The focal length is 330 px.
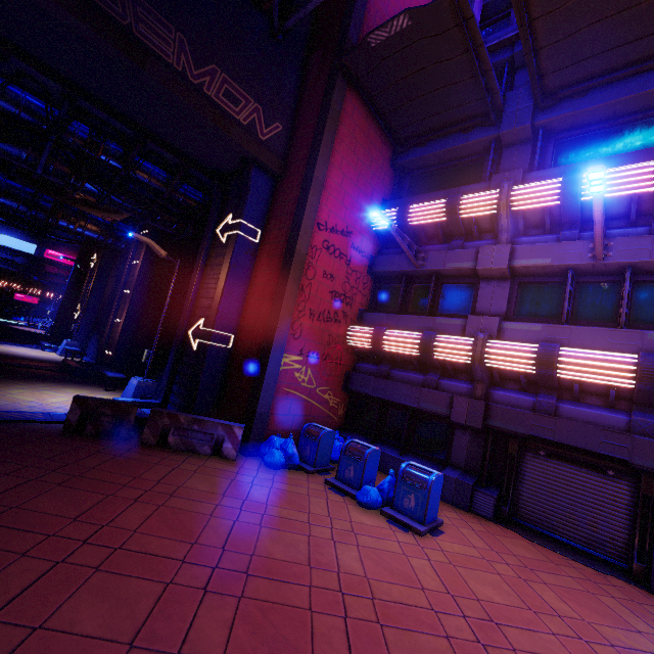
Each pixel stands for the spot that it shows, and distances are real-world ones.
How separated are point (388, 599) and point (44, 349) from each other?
25.1 metres

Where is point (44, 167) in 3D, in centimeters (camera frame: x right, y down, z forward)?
(-959, -543, 1109)

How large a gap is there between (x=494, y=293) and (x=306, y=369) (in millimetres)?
6452

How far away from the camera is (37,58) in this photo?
8.79m

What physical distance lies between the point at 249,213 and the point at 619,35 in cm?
1101

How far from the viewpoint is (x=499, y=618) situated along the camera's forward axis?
15.5 ft

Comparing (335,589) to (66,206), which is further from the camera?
(66,206)

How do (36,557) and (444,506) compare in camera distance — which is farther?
(444,506)

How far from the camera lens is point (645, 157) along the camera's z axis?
8.21 m

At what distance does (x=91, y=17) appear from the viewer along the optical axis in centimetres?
745

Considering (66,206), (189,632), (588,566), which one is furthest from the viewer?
(66,206)

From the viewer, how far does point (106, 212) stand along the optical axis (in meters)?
17.5

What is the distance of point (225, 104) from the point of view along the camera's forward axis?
1008 cm

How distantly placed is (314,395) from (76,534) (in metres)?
7.53

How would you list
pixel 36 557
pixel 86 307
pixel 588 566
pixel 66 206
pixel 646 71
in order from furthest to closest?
pixel 86 307, pixel 66 206, pixel 646 71, pixel 588 566, pixel 36 557

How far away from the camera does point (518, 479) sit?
8.83 meters

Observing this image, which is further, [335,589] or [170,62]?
[170,62]

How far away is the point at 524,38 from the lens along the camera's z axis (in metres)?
8.77

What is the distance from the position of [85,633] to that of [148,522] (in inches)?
81.0

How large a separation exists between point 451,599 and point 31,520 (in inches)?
243

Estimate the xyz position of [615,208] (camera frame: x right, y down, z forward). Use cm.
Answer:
(748, -306, 847)

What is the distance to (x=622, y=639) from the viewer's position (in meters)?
4.88

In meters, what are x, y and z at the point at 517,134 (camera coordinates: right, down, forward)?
(6.16, -6.23, 10.57)
